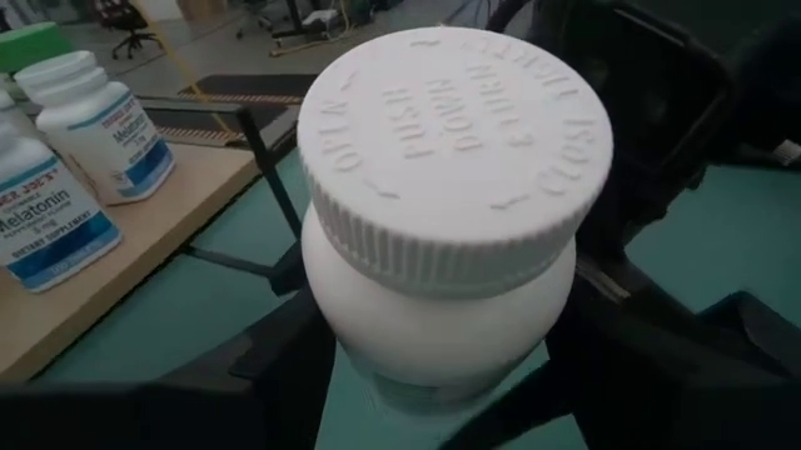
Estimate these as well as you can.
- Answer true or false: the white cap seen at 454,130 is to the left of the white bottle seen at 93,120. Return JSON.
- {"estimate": "false"}
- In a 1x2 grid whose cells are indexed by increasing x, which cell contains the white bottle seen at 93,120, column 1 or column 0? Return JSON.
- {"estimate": "column 0"}
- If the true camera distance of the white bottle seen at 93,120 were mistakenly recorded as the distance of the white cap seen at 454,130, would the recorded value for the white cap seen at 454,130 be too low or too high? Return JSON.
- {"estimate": "too high"}
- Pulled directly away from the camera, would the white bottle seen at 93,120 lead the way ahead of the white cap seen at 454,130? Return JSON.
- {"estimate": "yes"}
